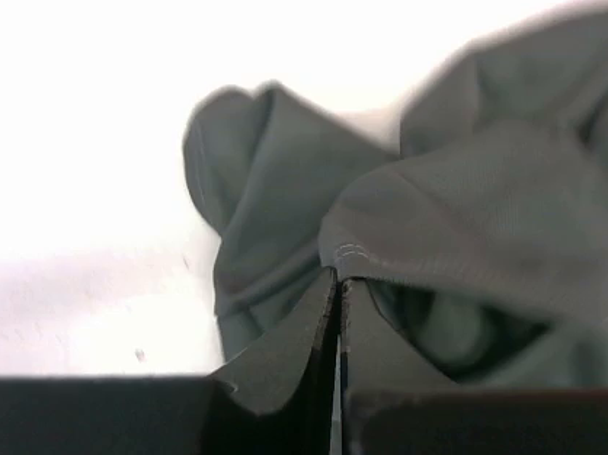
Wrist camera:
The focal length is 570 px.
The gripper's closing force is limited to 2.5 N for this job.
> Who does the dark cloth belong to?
I can't tell from the photo who owns it.
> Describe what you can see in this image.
A crumpled piece of dark grey-green fabric lies on a bright white surface, taking up much of the right side of the view. Dark gripper fingers reach in from the bottom and meet at an edge of the cloth. Parts of the fabric look blurry.
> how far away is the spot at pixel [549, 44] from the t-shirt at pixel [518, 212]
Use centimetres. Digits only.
8.6
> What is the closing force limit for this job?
2.5 N
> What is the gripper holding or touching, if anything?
Its fingertips are at a folded edge of the dark grey-green fabric and appear to be pinching it.
